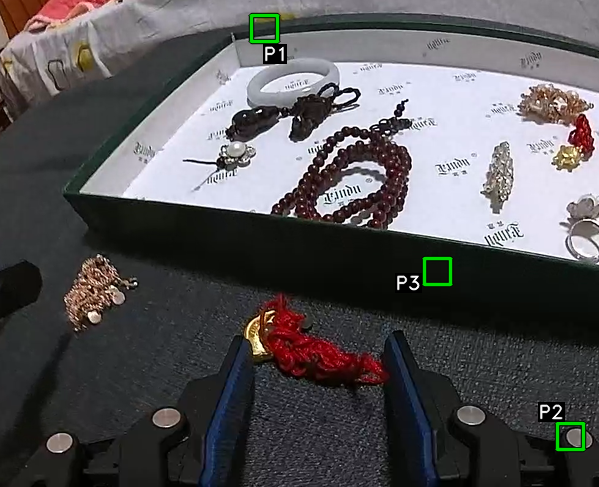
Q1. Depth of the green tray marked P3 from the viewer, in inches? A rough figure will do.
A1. about 5 in

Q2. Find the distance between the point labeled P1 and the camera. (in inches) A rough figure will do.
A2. about 11 in

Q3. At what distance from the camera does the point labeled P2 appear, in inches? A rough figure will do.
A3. about 2 in

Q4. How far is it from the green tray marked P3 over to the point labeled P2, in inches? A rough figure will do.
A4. about 3 in

